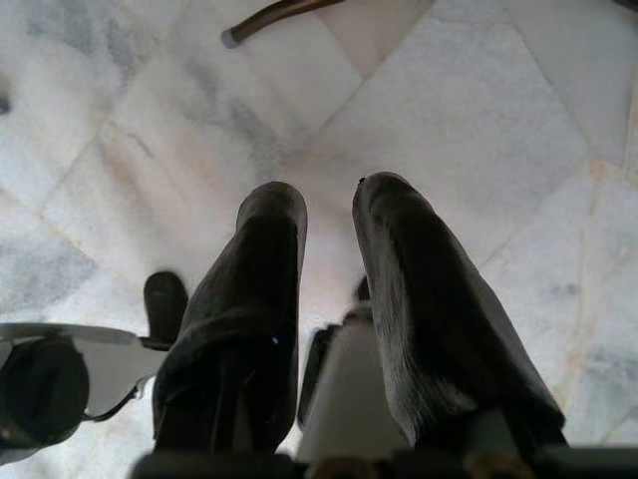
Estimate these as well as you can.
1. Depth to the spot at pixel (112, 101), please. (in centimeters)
~65.4 cm
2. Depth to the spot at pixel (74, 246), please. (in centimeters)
~67.0 cm
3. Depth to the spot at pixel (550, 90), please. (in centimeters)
~60.3 cm
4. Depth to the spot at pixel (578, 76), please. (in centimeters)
~60.0 cm
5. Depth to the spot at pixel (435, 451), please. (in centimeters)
~6.1 cm
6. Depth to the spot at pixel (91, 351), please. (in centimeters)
~39.4 cm
